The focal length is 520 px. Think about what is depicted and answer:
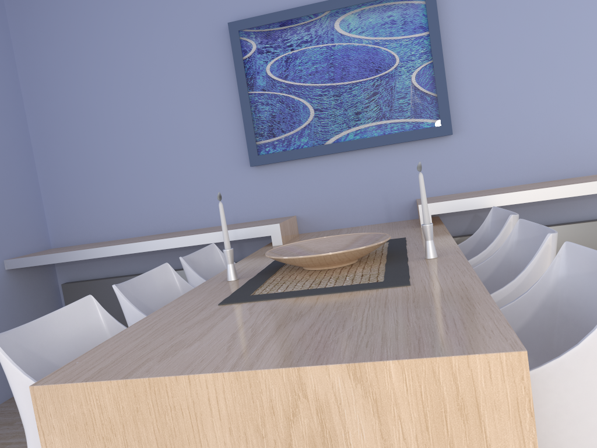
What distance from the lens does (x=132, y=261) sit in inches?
142

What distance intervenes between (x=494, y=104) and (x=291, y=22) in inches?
51.4

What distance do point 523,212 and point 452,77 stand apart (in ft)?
2.98

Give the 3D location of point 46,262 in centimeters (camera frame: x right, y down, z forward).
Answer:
(-157, 24, 323)

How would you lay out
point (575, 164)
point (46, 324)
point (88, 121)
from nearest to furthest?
1. point (46, 324)
2. point (575, 164)
3. point (88, 121)

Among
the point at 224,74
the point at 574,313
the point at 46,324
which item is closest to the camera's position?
the point at 574,313

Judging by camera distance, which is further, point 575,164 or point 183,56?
point 183,56

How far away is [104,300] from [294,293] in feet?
7.97

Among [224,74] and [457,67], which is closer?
[457,67]

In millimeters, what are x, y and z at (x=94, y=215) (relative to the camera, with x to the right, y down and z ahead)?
(-1433, -59, 3635)

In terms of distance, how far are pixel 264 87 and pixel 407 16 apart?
0.94 meters

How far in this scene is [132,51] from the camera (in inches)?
135

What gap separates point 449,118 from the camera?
3024 mm

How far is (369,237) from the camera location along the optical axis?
7.03 ft

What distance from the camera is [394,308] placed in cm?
128

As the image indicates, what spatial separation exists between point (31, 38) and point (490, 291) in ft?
11.2

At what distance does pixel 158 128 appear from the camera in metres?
3.47

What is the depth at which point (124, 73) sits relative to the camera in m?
3.47

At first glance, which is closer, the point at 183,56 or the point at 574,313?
the point at 574,313

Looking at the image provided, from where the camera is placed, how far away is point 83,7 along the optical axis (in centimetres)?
347

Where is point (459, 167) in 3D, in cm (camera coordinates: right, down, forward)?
(97, -34, 311)

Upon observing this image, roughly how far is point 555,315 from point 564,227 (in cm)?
174

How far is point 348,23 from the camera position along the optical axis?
3.08 m
